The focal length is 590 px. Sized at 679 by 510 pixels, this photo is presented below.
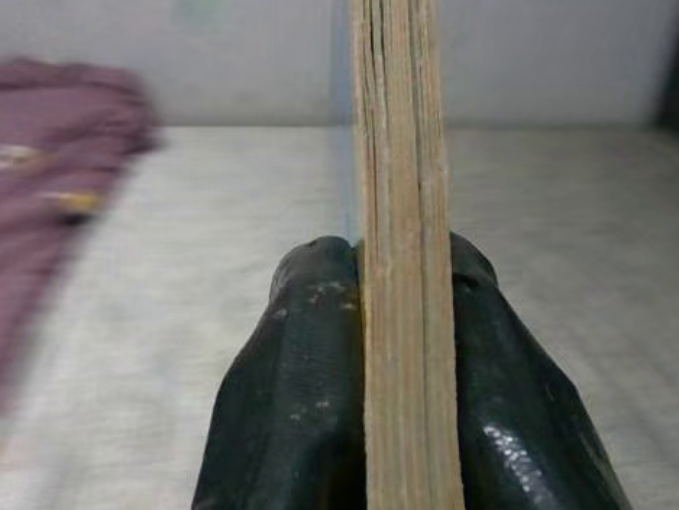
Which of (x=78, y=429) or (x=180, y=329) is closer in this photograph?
(x=78, y=429)

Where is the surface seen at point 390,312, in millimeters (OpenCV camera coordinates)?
(5, 6, 63)

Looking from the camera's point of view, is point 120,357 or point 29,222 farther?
point 29,222

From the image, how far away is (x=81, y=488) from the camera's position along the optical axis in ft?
1.758

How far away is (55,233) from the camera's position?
86.6 centimetres

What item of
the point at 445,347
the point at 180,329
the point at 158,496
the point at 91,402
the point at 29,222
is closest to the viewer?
the point at 445,347

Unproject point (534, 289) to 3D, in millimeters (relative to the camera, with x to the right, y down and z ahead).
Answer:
(275, 48, 829)

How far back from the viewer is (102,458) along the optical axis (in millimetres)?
563

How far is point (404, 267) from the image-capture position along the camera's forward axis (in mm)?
64

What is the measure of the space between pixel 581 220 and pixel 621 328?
0.294 meters

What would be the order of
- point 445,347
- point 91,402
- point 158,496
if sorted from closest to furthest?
point 445,347 → point 158,496 → point 91,402

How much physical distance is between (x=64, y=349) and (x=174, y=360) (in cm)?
13.2

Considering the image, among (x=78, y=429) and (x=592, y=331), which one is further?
(x=592, y=331)

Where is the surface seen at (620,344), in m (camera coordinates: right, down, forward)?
(0.351, 0.111, 0.736)

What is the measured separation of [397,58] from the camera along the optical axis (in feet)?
0.237

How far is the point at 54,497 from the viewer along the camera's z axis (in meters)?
0.527

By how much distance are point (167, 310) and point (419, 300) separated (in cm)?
73.5

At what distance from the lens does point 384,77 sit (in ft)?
0.236

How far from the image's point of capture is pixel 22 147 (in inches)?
42.45

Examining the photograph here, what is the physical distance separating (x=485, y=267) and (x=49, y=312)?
30.57 inches

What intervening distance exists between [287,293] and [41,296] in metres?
0.782

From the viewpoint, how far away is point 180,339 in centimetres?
71.0
